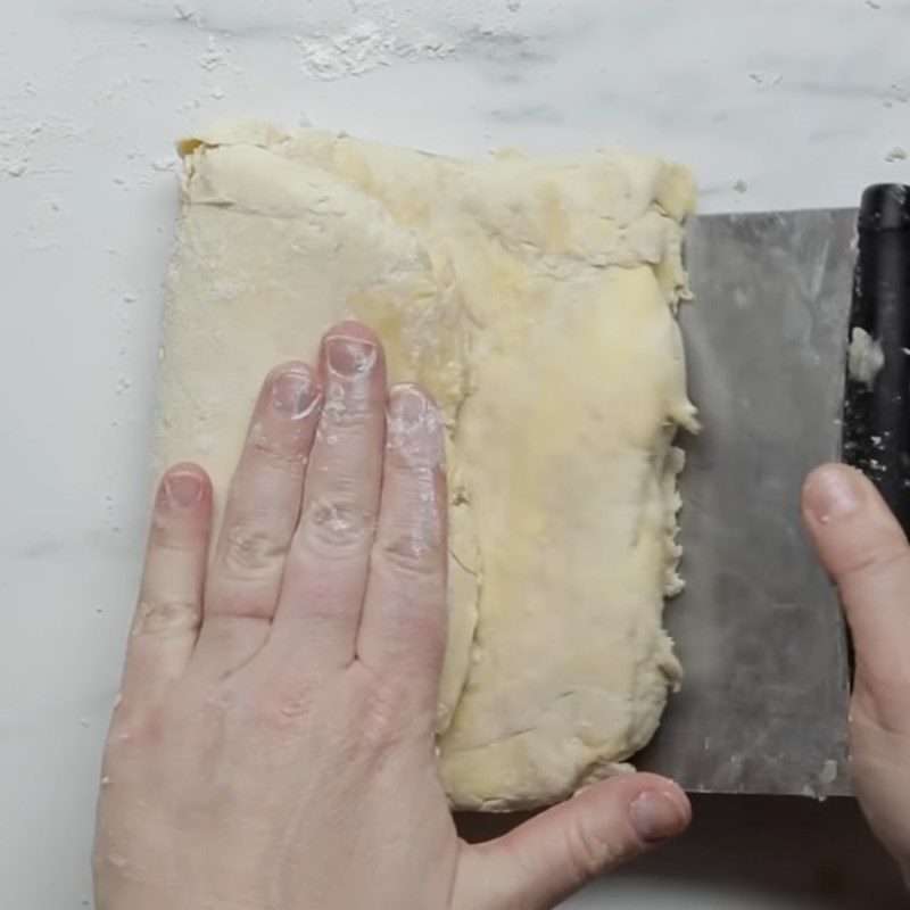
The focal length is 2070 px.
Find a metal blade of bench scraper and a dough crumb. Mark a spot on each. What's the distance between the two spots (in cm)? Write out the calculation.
Metal blade of bench scraper: pixel (754, 511), depth ≈ 54.1 cm
Dough crumb: pixel (865, 357), depth ≈ 51.1 cm
Difference in the image plane ≈ 4.5 cm
Depth difference = 54.1 - 51.1 = 3.0 cm
Distance = sqrt(difference in the image plane^2 + depth difference^2) = sqrt(4.5^2 + 3.0^2) = 5.4 cm
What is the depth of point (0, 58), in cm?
60.7
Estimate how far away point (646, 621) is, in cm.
52.7
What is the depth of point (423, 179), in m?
0.55
